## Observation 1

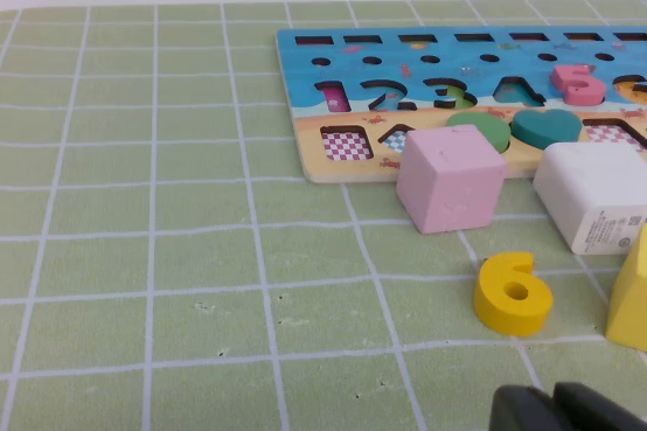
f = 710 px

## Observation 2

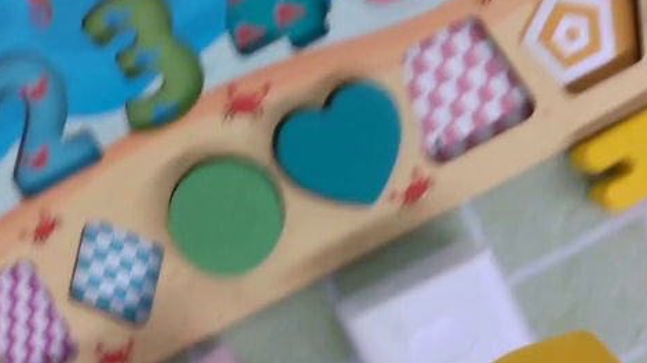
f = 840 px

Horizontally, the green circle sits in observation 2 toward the left.
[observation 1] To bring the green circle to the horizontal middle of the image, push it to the left.
